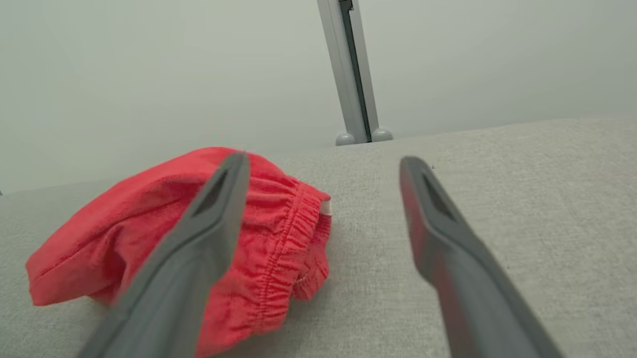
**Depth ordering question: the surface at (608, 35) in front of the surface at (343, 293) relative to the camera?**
No.

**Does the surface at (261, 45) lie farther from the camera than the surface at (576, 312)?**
Yes.

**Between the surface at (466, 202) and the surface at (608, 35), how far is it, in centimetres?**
Roughly 48.4 centimeters.

